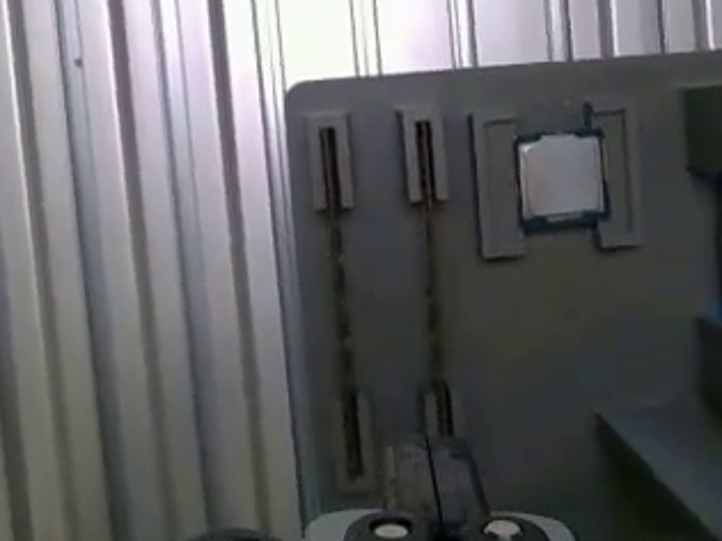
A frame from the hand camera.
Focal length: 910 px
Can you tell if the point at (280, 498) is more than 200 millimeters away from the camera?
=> Yes.
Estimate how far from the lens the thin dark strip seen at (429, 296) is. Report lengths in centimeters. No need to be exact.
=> 36 centimeters.
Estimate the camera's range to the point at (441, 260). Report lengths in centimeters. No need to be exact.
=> The depth is 36 centimeters.
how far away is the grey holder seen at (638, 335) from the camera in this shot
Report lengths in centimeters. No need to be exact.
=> That's 37 centimeters.
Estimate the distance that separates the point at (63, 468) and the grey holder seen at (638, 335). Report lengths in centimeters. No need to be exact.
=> Somewhere around 24 centimeters.
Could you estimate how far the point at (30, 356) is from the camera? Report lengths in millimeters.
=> 372 millimeters from the camera.
